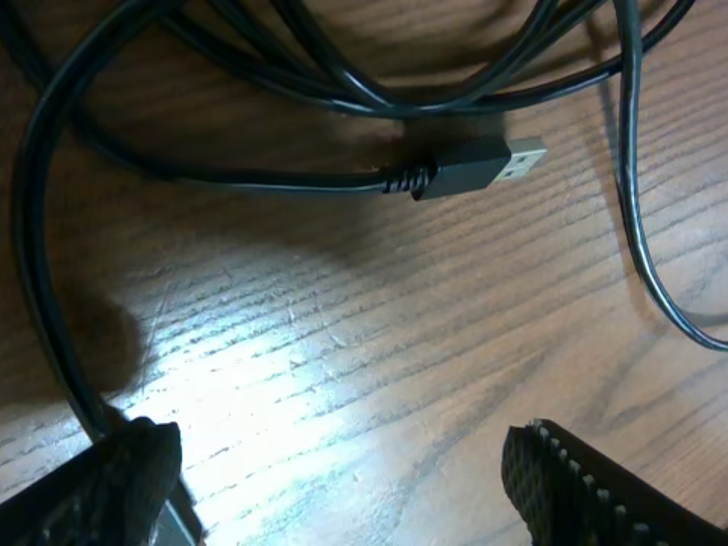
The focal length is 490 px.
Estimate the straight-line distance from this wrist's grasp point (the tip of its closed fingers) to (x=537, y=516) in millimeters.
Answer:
38

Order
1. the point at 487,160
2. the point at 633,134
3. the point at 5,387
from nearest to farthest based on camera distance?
the point at 5,387 → the point at 487,160 → the point at 633,134

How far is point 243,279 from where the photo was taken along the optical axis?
0.364 feet

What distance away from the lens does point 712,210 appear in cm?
18.8

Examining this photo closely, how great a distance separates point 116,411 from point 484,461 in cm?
12.0

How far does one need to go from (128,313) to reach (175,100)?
0.146 feet

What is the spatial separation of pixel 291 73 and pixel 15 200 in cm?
5.7

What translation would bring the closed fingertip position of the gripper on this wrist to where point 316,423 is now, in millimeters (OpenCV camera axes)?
(-8, 7, 37)

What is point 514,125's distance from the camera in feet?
0.440

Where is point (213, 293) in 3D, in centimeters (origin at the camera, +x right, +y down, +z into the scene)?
(-3.4, 0.5, 10.9)

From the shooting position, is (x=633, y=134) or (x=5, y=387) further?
(x=633, y=134)

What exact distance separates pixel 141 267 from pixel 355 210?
0.050 metres

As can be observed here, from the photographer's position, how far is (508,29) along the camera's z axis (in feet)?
0.408

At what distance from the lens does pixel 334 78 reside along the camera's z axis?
0.338 ft

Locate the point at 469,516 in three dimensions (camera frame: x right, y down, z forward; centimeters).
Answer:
(3.7, 8.6, 17.5)

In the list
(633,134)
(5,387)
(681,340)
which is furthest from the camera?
(681,340)

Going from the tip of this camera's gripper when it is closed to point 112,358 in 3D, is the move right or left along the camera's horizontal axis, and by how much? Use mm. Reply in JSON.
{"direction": "left", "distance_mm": 49}

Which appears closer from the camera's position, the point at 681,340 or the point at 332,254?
the point at 332,254

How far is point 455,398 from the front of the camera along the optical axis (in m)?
0.154

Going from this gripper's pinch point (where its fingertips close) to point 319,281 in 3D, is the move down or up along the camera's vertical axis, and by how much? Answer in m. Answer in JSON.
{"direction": "up", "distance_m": 0.032}

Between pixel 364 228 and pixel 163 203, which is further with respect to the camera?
pixel 364 228

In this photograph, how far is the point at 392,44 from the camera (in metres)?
0.111

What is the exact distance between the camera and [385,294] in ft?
0.428

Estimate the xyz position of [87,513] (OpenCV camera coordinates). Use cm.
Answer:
(-4.0, 3.4, 6.8)

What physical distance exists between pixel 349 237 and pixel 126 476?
0.226ft

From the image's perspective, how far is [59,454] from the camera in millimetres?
103

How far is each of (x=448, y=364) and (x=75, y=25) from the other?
0.122 metres
